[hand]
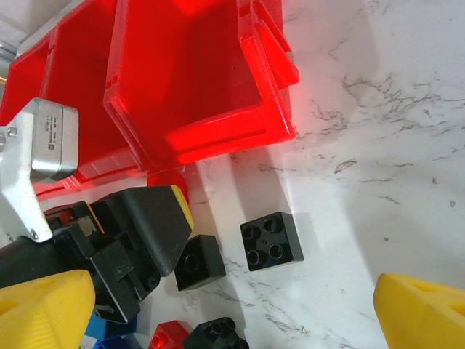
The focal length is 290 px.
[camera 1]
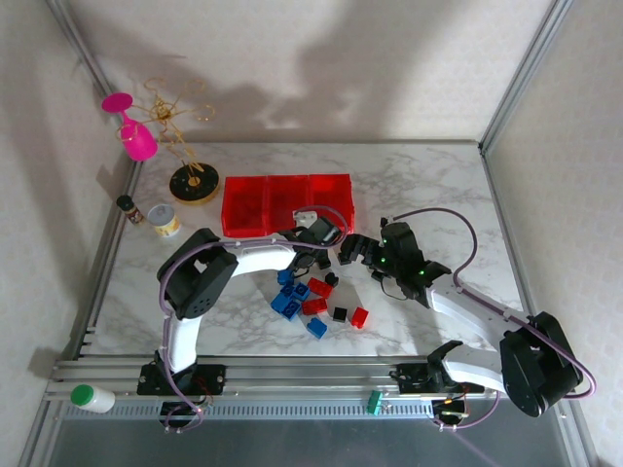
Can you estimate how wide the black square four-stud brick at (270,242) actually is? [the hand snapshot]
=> 35 millimeters
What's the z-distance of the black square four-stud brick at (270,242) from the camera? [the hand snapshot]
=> 179 millimeters
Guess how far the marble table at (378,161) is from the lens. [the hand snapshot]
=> 174 millimeters
